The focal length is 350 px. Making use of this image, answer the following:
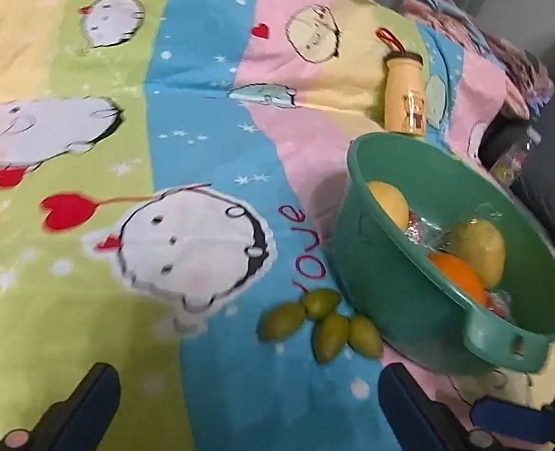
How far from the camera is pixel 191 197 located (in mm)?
251

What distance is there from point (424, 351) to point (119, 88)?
0.423 m

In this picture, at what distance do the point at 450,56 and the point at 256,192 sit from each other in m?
0.588

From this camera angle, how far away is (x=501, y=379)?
0.678 ft

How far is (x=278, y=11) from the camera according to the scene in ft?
1.391

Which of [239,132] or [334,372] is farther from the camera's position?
[239,132]

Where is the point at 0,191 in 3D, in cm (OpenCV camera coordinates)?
(-20.0, -3.3, 19.3)

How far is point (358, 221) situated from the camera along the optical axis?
19.9cm

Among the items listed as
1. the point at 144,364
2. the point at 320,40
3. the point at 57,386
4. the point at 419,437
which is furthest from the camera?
the point at 320,40

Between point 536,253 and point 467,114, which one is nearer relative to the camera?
point 536,253

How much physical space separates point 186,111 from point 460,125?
590 millimetres

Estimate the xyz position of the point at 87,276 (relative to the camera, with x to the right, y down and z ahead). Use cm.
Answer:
(-10.6, 2.6, 17.1)

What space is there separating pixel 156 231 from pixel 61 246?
6.3cm

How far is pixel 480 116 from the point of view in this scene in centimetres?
65.8

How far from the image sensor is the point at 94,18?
327 mm

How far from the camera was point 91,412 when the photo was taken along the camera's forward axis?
0.237ft

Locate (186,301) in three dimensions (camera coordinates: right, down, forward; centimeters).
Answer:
(-5.0, 4.1, 18.3)

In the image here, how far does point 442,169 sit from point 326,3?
31.1cm

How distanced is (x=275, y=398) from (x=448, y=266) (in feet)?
0.443

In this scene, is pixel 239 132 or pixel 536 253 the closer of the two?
pixel 536 253

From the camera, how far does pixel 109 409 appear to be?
8.2 cm

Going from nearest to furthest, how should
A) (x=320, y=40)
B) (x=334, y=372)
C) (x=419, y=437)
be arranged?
(x=419, y=437) → (x=334, y=372) → (x=320, y=40)

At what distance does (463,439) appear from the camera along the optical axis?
0.205 ft
